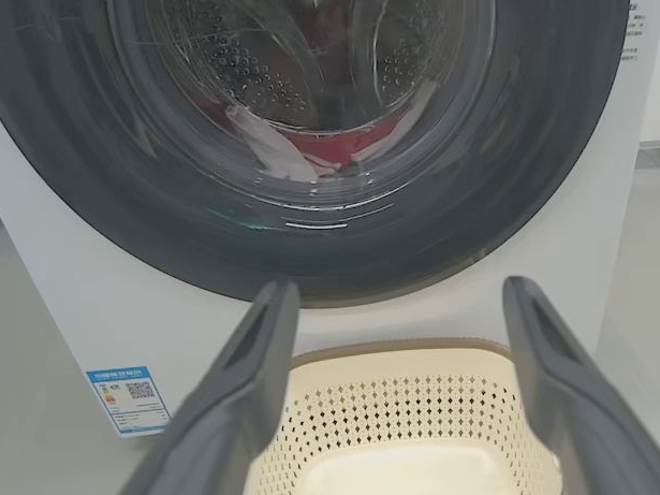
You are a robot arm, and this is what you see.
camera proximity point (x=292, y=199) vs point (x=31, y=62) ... point (x=31, y=62)
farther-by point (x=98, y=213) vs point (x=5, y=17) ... 0.076 metres
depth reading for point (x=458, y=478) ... 0.508 metres
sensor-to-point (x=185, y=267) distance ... 0.430 metres
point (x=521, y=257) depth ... 0.459 metres
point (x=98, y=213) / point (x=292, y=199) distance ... 0.141 metres
